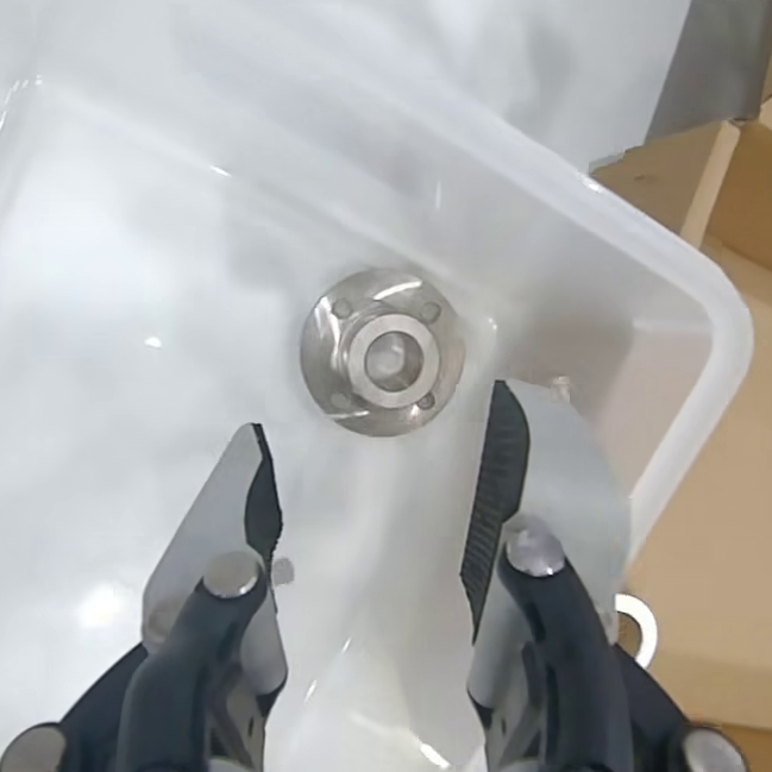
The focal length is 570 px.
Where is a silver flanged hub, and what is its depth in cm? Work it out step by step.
Location: (383, 344)
Endpoints: (382, 269), (382, 435)
Size in pixels = 435 - 269 = 166 px
Physical size: about 6.1 cm
Distance from the camera = focal length * physical size / size in pixels = 570 * 6.1 / 166 = 20.9 cm
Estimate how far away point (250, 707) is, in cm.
8.2
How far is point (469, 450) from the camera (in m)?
0.222
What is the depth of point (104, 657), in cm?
21.5
